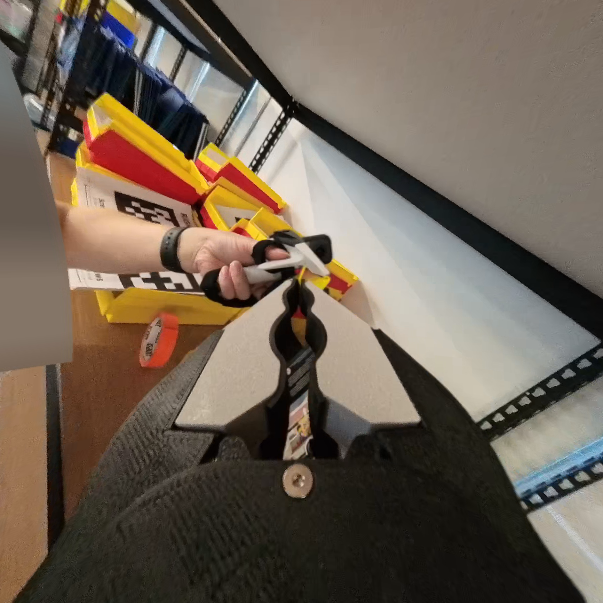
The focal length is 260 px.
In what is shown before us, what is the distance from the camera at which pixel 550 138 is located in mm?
255

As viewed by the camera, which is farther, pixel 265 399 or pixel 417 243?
pixel 417 243

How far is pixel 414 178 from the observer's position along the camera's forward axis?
695 millimetres

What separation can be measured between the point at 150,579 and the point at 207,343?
5.8 centimetres

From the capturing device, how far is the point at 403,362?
8.1 cm

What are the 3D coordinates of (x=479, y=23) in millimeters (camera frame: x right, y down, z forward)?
(143, -223, 206)

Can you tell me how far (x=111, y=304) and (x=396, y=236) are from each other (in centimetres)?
70.5

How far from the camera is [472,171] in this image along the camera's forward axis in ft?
1.391

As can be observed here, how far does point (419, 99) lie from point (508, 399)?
0.586 m

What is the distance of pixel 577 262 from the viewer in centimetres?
42.8

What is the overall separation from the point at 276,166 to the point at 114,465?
4.120 feet

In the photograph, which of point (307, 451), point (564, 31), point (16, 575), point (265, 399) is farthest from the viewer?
point (16, 575)

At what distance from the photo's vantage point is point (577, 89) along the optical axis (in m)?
0.199

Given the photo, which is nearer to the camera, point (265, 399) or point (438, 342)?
point (265, 399)

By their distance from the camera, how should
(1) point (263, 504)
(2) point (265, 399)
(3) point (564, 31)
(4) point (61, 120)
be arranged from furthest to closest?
(4) point (61, 120) → (3) point (564, 31) → (2) point (265, 399) → (1) point (263, 504)

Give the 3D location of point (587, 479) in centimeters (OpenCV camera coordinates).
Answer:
(50.9, 31.7, 45.5)

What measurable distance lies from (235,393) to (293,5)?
531 millimetres

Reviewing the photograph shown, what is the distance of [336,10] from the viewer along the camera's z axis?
0.301 metres

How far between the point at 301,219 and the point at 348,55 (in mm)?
630

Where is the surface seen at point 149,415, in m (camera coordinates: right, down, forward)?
(-0.039, 0.029, 0.067)

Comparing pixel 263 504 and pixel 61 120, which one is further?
pixel 61 120

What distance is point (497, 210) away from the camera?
0.487 metres

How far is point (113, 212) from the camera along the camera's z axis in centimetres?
35.9
